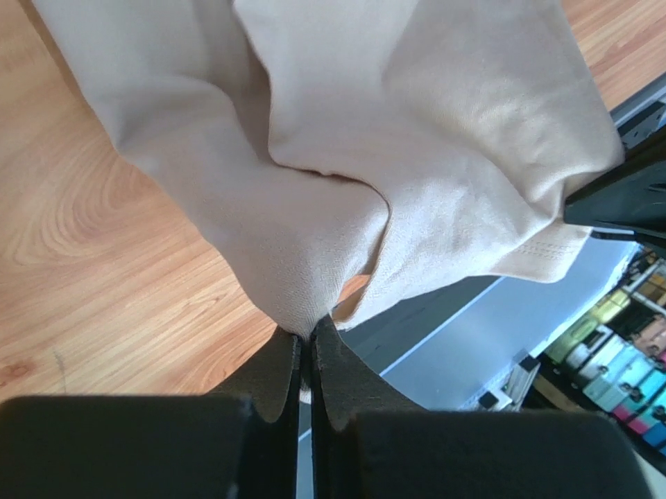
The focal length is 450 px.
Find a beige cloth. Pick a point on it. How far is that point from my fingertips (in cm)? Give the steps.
Where the fingertips would meet: at (307, 311), depth ≈ 14.9 cm
Beige cloth: at (384, 163), depth ≈ 15.8 cm
Ahead = object depth - fingertip depth = 15.8 - 14.9 = 0.9 cm
Right of the fingertips ≈ 2.7 cm
Down from the fingertips ≈ -5.1 cm
Total distance = √(ahead² + right² + down²) = √(0.9² + 2.7² + (-5.1)²) = 5.8 cm
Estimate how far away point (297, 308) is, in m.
0.122
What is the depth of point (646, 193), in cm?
18.7
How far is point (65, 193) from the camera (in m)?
0.171
